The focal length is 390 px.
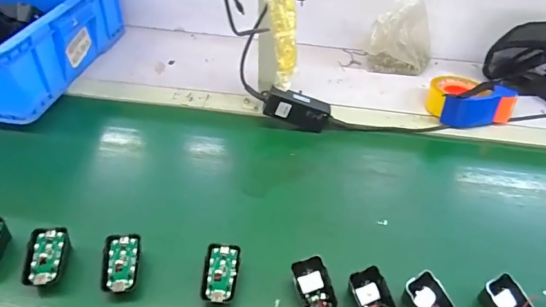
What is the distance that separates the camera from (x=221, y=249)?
0.51 m

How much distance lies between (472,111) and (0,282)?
779 mm

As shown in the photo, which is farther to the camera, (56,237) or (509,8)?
(509,8)

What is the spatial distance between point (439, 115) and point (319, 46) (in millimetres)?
345

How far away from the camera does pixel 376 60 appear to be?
926 mm

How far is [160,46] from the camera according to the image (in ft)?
3.01

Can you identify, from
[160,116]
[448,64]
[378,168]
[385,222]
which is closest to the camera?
[385,222]

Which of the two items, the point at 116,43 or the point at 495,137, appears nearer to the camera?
the point at 495,137

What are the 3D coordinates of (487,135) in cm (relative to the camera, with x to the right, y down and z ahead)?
(42.0, -3.5, 74.8)

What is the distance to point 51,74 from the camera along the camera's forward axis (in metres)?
0.74

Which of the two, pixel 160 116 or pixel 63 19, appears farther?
pixel 160 116

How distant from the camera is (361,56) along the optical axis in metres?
0.93

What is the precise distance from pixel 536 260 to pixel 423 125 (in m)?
0.30

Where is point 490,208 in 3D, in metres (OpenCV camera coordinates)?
(0.339, 0.086, 0.599)

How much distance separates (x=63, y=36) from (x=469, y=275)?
78.2cm

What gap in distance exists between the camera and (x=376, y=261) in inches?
21.53

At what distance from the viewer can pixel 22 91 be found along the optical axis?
26.63 inches

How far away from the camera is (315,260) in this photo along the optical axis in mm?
498

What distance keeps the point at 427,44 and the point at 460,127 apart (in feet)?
0.73

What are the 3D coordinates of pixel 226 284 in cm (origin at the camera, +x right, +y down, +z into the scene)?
(-5.6, 15.9, 49.2)

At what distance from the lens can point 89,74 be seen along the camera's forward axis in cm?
86.8

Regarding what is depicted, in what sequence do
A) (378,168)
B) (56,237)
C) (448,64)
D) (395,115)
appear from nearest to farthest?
1. (56,237)
2. (378,168)
3. (395,115)
4. (448,64)

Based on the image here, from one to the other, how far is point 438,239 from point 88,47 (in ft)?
2.51
